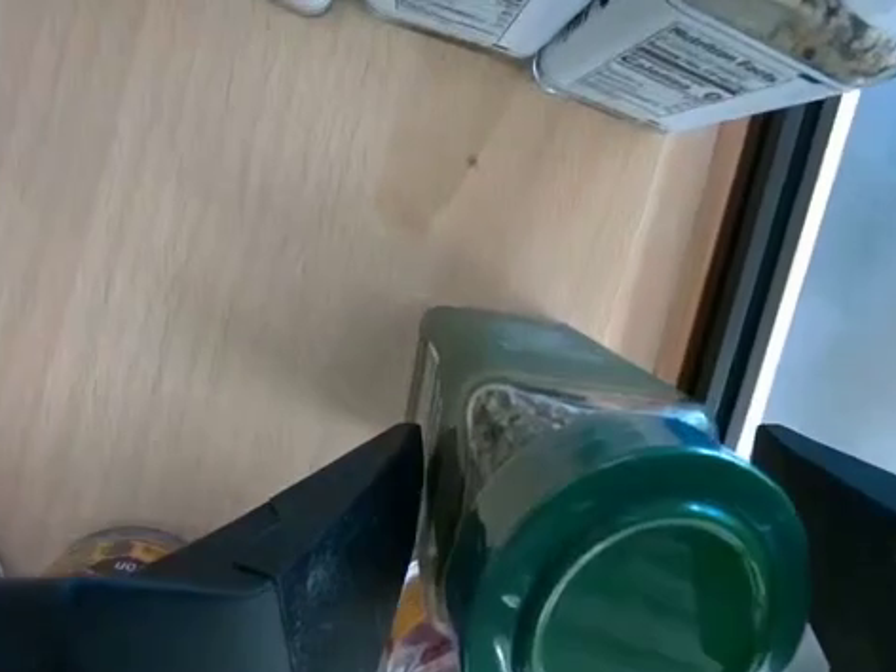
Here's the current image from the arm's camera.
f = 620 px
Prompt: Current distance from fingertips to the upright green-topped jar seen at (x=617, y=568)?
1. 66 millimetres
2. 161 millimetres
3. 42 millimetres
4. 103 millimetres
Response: 3

